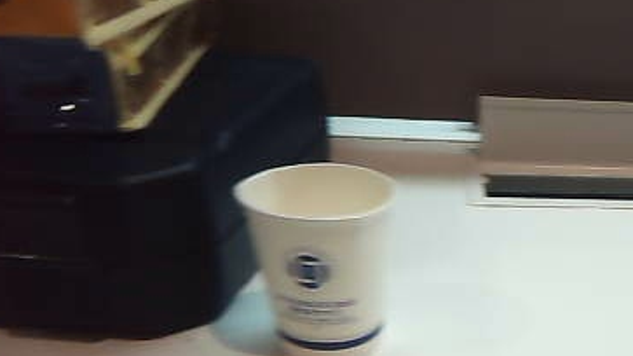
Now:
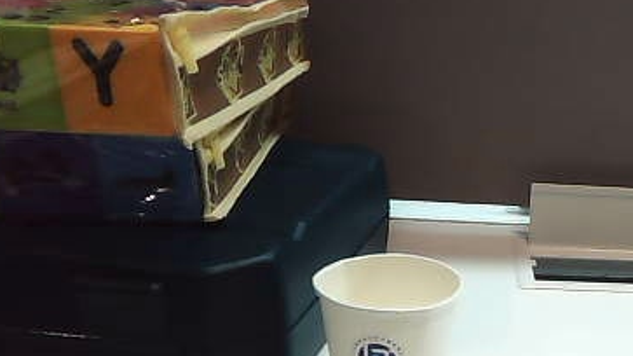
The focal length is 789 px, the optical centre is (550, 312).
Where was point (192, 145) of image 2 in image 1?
[98, 48]
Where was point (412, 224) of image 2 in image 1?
[356, 141]
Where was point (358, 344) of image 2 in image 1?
[287, 257]
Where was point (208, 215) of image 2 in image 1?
[124, 125]
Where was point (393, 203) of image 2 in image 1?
[333, 119]
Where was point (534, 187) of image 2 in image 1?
[484, 101]
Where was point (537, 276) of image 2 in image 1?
[489, 193]
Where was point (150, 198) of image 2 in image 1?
[68, 108]
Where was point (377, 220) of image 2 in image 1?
[312, 135]
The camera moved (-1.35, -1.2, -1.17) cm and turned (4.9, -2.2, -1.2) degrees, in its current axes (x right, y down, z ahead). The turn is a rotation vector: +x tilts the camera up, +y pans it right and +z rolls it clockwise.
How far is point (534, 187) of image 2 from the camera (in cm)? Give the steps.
Match in image 1: (484, 101)
Lens distortion: small
With the camera's turn undone = (484, 101) rotated by (-4.9, 2.2, 1.2) degrees = (519, 171)
Shift in y = 171 − 187 = -16 px
Pixels from centre = 171 − 312 = -141 px
Depth = (focal length × move down − pixels from centre × move ahead) / shift = (789 × (-1.2) − (-141) × (-1.17)) / (-16) = (-946.8 − 164.97) / (-16) = -1111.77 / (-16) = 69.5 cm
